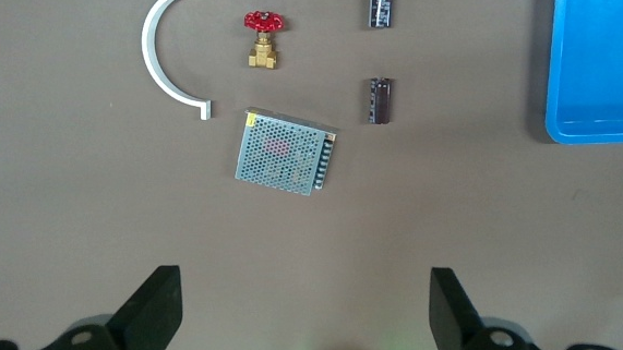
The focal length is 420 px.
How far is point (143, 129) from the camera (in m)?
0.619
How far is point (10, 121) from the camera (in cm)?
61.7
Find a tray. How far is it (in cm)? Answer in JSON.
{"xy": [613, 69], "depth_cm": 59.2}
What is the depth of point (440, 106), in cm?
60.9
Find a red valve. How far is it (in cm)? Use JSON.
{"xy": [264, 22], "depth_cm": 54.4}
